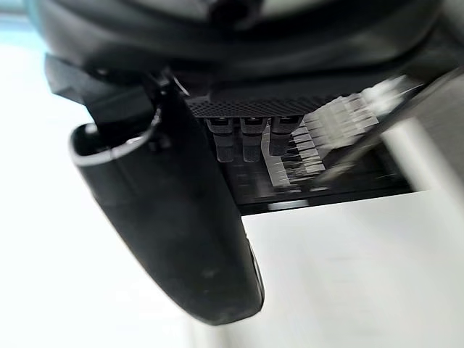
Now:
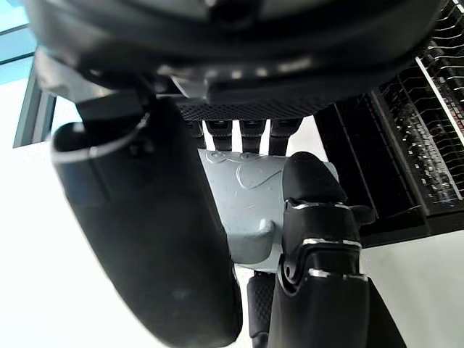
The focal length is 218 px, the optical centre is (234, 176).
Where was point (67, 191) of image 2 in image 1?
on the gripper
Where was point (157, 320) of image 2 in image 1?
on the gripper
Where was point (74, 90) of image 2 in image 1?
moved
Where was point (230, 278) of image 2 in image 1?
on the gripper
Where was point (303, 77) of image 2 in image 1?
on the gripper
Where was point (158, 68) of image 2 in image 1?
on the gripper
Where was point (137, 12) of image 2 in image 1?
on the gripper
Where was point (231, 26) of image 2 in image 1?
on the gripper
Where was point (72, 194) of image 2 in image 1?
on the gripper
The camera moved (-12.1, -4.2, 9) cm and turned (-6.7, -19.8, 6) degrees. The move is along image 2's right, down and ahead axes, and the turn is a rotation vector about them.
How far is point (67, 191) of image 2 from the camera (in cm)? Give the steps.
In image 1: it moves with the camera, so can't triangulate
Depth by eye ~ 4.8 cm
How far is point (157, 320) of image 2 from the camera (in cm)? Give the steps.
In image 1: it moves with the camera, so can't triangulate
Depth by eye ~ 6.4 cm
